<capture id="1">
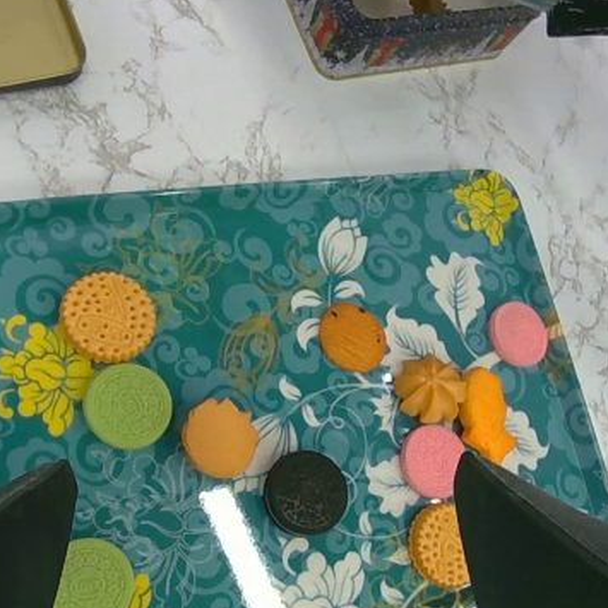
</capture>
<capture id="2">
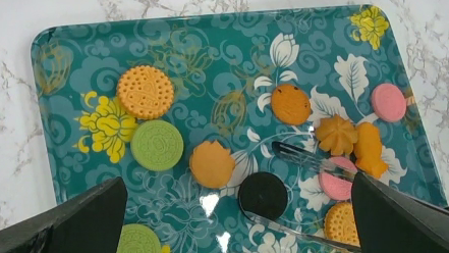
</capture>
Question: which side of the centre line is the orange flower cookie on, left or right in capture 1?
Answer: right

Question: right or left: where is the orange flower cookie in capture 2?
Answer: right

